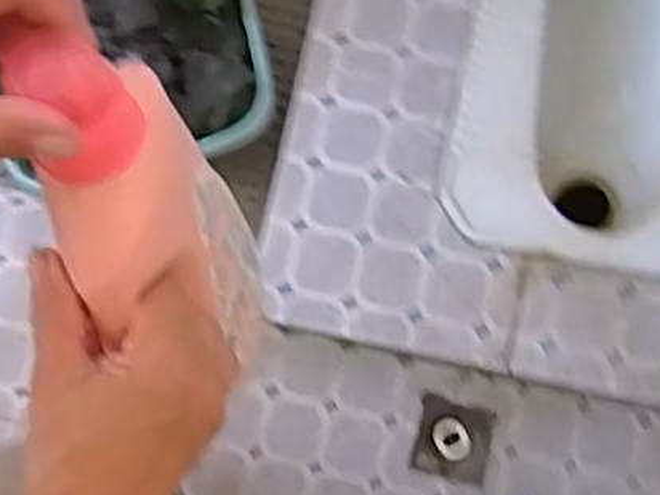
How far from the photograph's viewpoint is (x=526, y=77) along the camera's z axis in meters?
1.105

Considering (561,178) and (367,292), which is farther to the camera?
(561,178)

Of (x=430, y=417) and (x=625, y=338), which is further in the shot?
(x=430, y=417)

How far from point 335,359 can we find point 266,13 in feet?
1.527

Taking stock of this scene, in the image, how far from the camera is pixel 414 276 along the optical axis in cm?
105.1

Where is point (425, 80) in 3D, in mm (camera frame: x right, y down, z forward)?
(114, -199, 1095)

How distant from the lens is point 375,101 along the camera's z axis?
3.571 feet

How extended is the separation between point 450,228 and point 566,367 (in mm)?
203

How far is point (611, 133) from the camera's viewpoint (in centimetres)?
114.5

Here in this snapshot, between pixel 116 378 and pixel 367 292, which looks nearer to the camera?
pixel 116 378

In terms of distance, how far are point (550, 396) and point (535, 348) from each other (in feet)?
0.415

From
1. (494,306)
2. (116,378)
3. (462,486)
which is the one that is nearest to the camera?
(116,378)

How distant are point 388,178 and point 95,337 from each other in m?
0.682

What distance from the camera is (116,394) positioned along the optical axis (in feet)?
1.253

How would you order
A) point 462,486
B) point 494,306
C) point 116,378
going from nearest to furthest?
point 116,378 → point 494,306 → point 462,486

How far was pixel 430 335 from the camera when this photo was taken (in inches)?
40.91

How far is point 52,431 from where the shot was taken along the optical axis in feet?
1.238

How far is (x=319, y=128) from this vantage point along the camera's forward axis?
3.552ft

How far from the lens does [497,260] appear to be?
3.423ft

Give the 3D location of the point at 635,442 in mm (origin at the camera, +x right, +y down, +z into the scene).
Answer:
(379, 243, 1134)

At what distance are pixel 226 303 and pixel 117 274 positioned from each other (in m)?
0.092

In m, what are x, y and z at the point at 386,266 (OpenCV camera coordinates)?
(0.065, 0.022, 1.057)

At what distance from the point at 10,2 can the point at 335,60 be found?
0.776 meters
